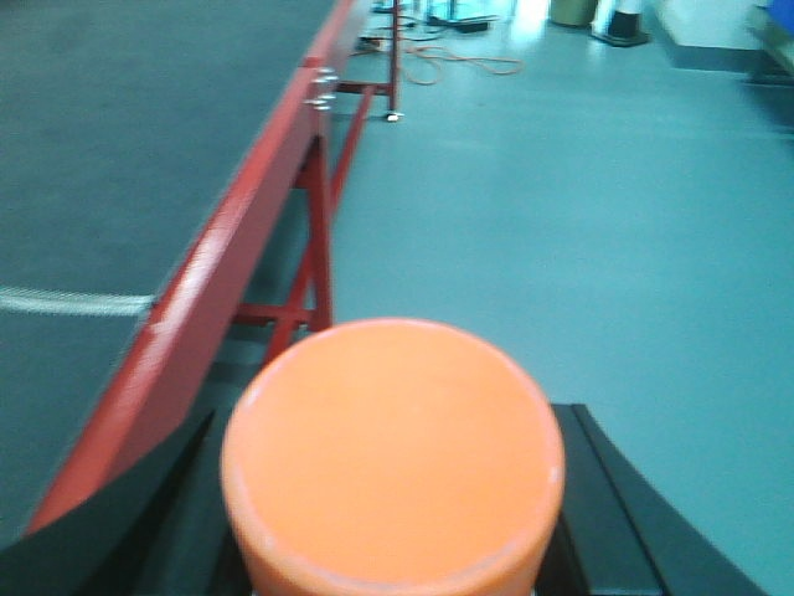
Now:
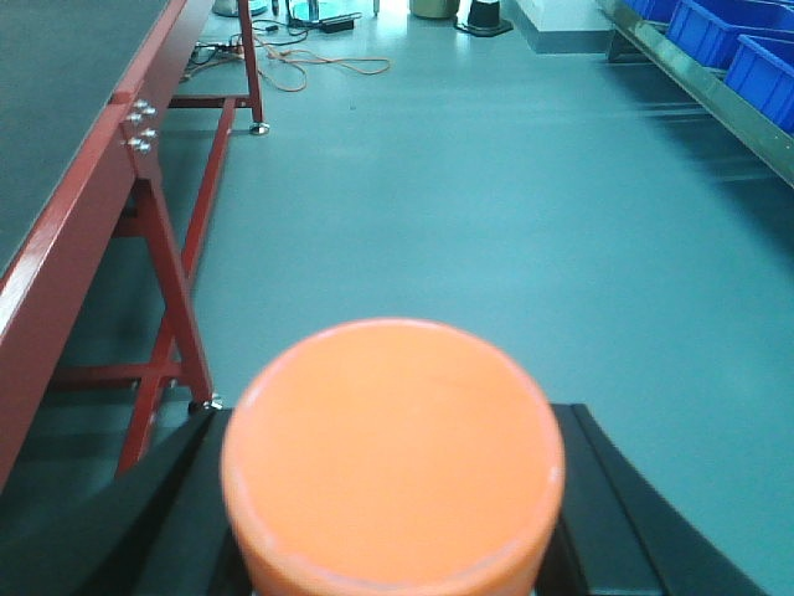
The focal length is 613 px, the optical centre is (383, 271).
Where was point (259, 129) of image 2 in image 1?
[393, 117]
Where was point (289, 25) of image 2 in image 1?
[427, 23]
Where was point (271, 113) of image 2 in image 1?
[404, 103]
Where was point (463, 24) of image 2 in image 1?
[599, 33]
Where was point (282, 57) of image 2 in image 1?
[418, 52]
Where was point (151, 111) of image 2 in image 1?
[332, 77]
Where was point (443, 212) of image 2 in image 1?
[559, 210]
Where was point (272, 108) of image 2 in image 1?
[405, 99]
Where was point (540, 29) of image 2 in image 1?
[680, 43]
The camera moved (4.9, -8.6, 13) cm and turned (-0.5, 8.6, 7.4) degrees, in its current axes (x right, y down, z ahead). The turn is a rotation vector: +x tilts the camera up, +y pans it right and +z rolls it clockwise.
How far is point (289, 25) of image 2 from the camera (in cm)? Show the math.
In image 1: (427, 23)
Lens distortion: small
Corrected for the turn = (427, 23) rotated by (0.5, -8.6, -7.4) degrees = (302, 18)
Shift in x = 302 - 289 = 13 px
Pixels from centre = 302 - 383 = -81 px
Depth = (focal length · move right - pixels from centre · move ahead) / shift = (613 · 4.9 - (-81) · 13) / 13 = (3003.7 - (-1053)) / 13 = 4056.7 / 13 = 312.1 cm
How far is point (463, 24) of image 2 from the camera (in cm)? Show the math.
In image 1: (599, 33)
Lens distortion: small
Corrected for the turn = (599, 33) rotated by (0.5, -8.6, -7.4) degrees = (470, 16)
Shift in y = 16 - 24 = -8 px, too small to triangulate
Depth by eye ≈ 311.2 cm
